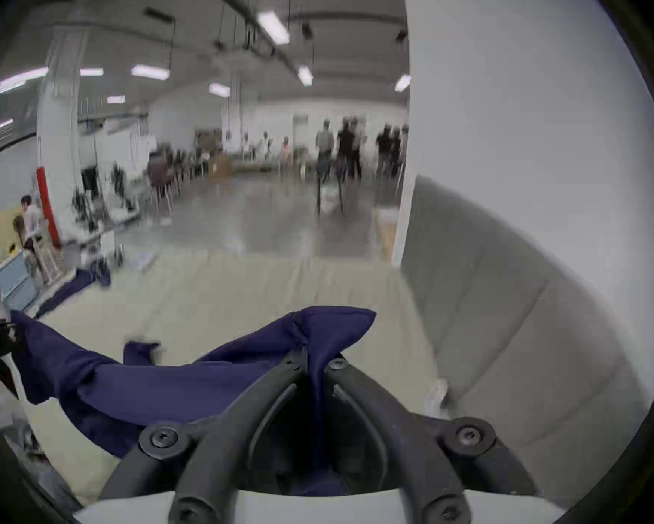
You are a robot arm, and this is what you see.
**Question:** Distance of the point at x=187, y=353 from the lens (inches)? Roughly is fine.
**Answer:** about 21 in

**Question:** Less than 40 in between the lens and the point at x=387, y=312?
**Answer:** yes

**Question:** Along the viewing direction, how far away is the point at x=384, y=287 (inches)? Roughly is fine.
**Answer:** about 37 in

**Question:** What's nearer the camera in this picture, the point at x=384, y=317 or the point at x=352, y=380?
**Answer:** the point at x=352, y=380

